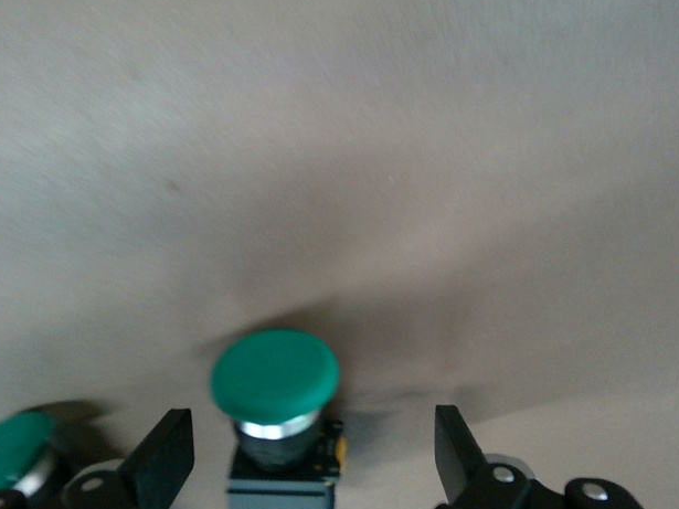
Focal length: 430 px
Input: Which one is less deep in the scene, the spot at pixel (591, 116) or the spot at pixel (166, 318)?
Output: The spot at pixel (591, 116).
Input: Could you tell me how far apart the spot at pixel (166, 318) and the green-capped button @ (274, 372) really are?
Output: 4.5cm.
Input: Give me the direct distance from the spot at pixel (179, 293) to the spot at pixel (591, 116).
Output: 13.5cm.
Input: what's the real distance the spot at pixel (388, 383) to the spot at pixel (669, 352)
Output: 9.5cm.
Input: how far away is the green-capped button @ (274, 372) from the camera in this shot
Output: 13.0cm.
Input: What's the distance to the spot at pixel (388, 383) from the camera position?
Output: 15.2cm.
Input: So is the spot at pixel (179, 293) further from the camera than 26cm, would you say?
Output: Nope.
